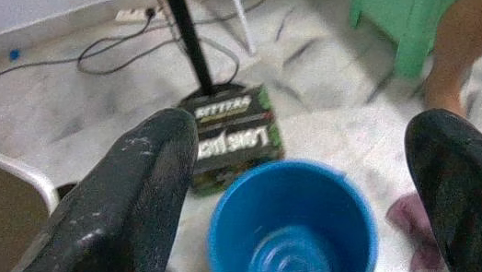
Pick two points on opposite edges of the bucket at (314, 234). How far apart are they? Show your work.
True size ≈ 26.8 cm
Edge pixels: (209, 267), (372, 216)
Size in the image = √((372 − 209)² + (267 − 216)²) = 171 px
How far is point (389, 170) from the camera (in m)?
0.91
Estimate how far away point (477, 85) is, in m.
1.06
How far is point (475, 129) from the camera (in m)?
0.08
